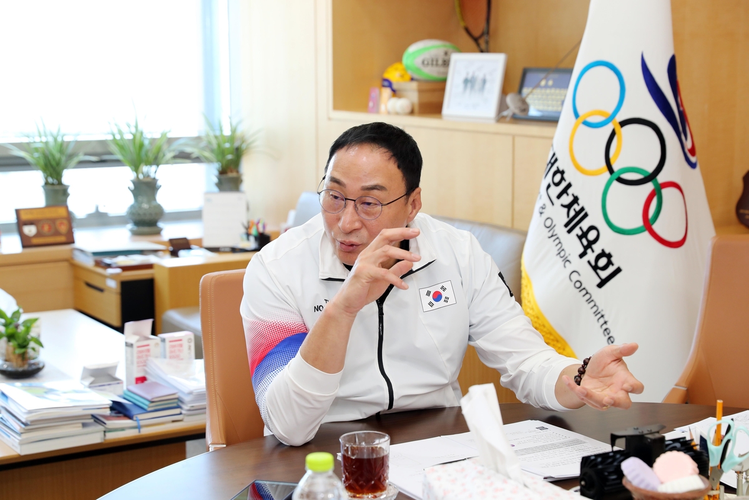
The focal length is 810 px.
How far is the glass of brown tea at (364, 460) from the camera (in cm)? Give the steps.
Edge pixels: (364, 430), (364, 498)
Physical size parallel to the image plane ≈ 9.4 cm
Size in the image = 498 − 430 = 68 px
Distance from the camera = focal length × physical size ÷ size in the image = 810 × 9.4 ÷ 68 = 112.0 cm
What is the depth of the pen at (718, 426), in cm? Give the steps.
Edge pixels: (721, 400), (716, 445)
Physical size parallel to the image plane ≈ 6.2 cm
Size in the image = √((721 − 716)² + (445 − 400)²) = 45 px
Distance from the camera = focal length × physical size ÷ size in the image = 810 × 6.2 ÷ 45 = 111.6 cm
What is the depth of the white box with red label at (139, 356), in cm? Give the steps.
Edge pixels: (140, 320), (142, 382)
Physical size parallel to the image plane ≈ 18.3 cm
Size in the image = √((142 − 140)² + (382 − 320)²) = 62 px
Distance from the camera = focal length × physical size ÷ size in the image = 810 × 18.3 ÷ 62 = 239.1 cm
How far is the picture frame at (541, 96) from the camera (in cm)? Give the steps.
Edge pixels: (513, 116), (572, 69)
Physical size parallel to the image plane ≈ 31.5 cm
Size in the image = √((572 − 513)² + (116 − 69)²) = 75 px
Distance from the camera = focal length × physical size ÷ size in the image = 810 × 31.5 ÷ 75 = 340.2 cm
